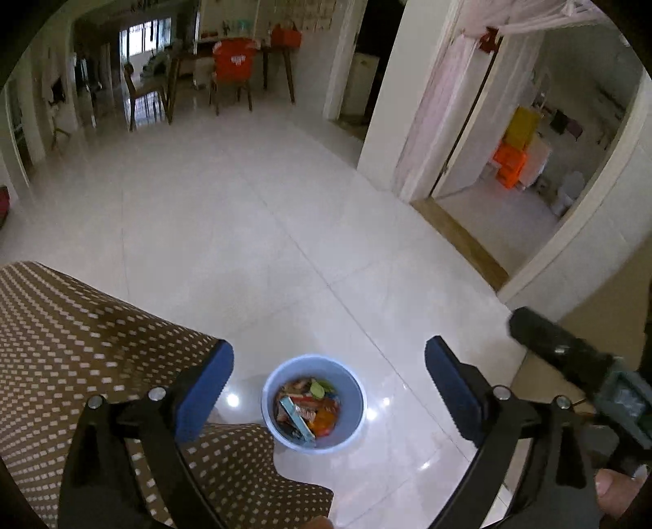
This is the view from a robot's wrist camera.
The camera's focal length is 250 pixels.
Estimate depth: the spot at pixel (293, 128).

194.6 cm

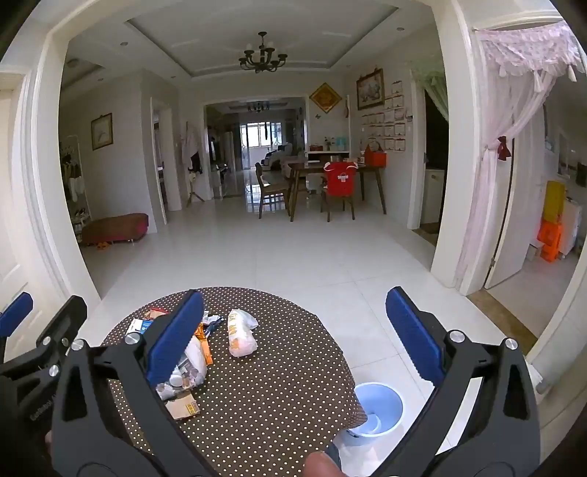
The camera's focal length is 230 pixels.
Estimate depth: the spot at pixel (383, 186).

322.3 cm

